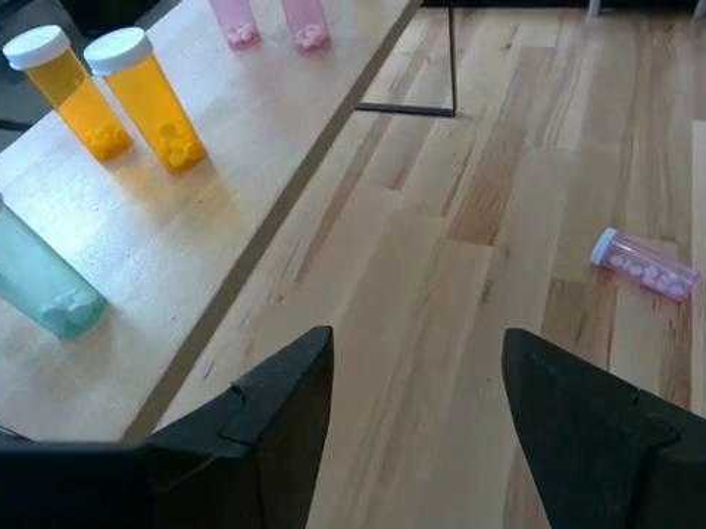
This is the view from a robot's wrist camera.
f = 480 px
How far ahead of the fingertips is the white cap @ (43, 43), measured along the gripper's pointing direction?
Options: 53 mm | 218 mm | 136 mm | 84 mm
Answer: 136 mm
Using the camera on the wrist, should the hand be nudged up or down to point right at the white cap @ (43, 43)?
Options: down | up
Answer: up
lateral offset of the pink bottle @ (621, 254) from the gripper fingers?
Options: 149 mm right | 149 mm left
Answer: 149 mm right
How far is it, along the gripper's heading, from the fingertips to the pink bottle @ (621, 254)?
Options: 314 mm | 208 mm | 473 mm | 138 mm
Answer: 208 mm
How far do I shift left or right to line up with the white cap @ (43, 43)?
Options: 163 mm left | 163 mm right
Answer: 163 mm left
